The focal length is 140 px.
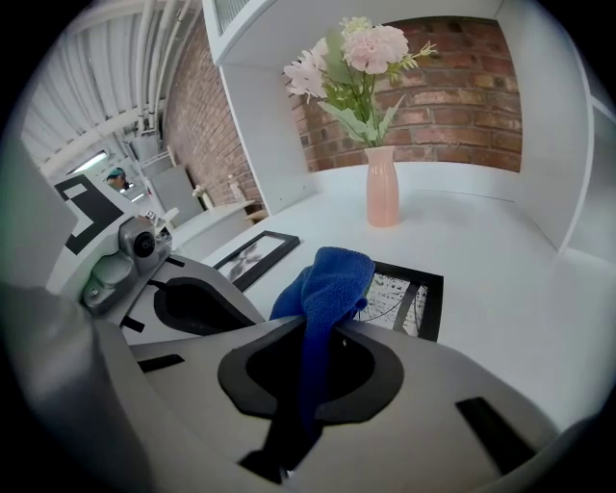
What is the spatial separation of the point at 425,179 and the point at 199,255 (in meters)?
1.120

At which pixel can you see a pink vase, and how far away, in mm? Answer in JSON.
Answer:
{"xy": [383, 192], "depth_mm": 208}

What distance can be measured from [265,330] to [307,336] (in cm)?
2.8

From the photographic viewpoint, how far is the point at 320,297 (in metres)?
0.096

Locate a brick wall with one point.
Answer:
[452,87]

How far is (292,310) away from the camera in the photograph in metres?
0.111

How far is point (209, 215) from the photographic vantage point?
1147 millimetres

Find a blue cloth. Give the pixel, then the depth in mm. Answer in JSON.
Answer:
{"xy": [327, 279], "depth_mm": 105}

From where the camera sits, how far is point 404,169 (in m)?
0.352

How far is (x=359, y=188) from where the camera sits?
46.2cm

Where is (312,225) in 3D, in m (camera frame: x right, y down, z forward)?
(-0.005, -0.042, 0.315)

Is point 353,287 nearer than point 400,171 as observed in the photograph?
Yes

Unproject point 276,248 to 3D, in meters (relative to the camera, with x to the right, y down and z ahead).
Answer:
(-0.064, 0.006, 0.240)

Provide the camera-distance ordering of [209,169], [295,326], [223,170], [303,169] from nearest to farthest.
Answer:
[295,326]
[303,169]
[223,170]
[209,169]

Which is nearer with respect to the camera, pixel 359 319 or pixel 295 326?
pixel 295 326

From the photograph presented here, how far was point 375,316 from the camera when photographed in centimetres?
11.2

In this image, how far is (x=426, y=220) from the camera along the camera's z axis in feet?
0.733

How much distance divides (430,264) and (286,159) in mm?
500

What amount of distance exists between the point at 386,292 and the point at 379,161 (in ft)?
0.599

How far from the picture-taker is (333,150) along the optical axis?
51.0cm
